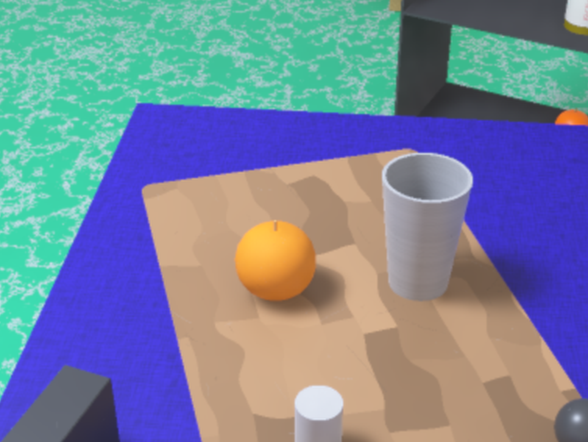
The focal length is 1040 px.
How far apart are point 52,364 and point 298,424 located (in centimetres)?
22.3

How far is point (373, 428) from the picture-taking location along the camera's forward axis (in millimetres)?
781

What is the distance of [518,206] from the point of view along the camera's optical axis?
1018mm

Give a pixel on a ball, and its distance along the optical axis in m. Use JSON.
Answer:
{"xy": [584, 428], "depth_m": 0.732}

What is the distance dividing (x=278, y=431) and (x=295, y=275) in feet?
0.470

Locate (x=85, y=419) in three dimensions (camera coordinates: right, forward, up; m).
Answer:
(-0.140, 0.700, -0.133)

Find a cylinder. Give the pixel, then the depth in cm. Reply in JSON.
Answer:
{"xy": [318, 425], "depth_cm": 72.9}

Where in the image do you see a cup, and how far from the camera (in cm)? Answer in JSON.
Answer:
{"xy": [423, 222], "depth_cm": 84.2}

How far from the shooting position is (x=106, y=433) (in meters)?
0.737

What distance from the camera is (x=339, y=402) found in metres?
0.740

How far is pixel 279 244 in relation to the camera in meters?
0.866

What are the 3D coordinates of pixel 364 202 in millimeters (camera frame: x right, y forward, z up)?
(69, 1025, 18)

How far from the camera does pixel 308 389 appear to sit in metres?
0.750

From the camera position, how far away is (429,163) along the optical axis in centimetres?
88.9

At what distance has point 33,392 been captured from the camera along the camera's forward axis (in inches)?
32.00
